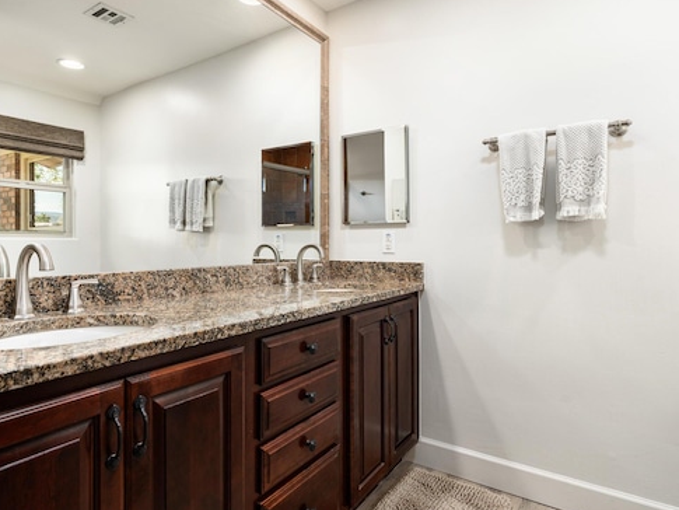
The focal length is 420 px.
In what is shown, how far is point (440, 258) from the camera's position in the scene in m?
2.11

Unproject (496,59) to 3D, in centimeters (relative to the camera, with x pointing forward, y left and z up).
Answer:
(195, -74, 92)

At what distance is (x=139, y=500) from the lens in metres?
0.87

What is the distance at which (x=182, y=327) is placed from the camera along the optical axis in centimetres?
102

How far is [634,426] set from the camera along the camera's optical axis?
5.60 feet

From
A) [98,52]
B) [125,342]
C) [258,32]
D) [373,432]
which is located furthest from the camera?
[258,32]

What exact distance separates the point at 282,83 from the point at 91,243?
133 centimetres

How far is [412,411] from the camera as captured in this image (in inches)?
82.5

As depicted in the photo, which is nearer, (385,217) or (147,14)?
(147,14)

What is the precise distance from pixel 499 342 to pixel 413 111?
1227mm

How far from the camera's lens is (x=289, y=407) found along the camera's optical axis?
1.29 meters

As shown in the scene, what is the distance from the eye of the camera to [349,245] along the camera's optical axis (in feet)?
7.87

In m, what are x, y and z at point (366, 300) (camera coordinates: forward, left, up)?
(1.64, -0.10, -0.18)

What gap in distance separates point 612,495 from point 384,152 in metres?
1.83

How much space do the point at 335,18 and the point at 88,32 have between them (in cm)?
146

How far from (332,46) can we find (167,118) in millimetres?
1246

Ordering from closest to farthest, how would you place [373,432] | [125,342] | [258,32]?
1. [125,342]
2. [373,432]
3. [258,32]

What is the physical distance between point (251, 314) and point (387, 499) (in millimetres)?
1208

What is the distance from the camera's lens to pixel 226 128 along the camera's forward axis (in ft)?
6.38

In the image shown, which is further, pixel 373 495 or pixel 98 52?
pixel 373 495

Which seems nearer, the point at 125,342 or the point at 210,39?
the point at 125,342

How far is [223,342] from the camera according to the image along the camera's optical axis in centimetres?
108

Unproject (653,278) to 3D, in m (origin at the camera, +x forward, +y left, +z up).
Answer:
(1.66, -1.22, -0.09)
